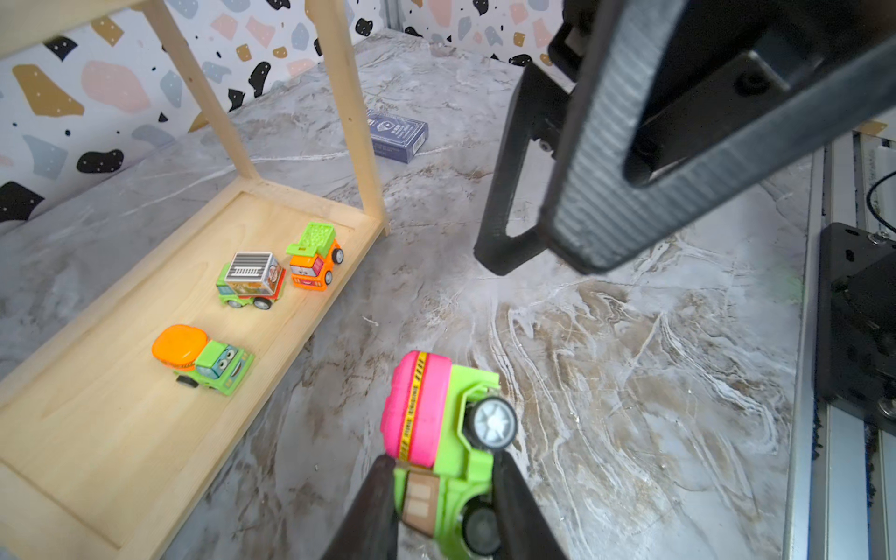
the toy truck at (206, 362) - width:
3.7 cm
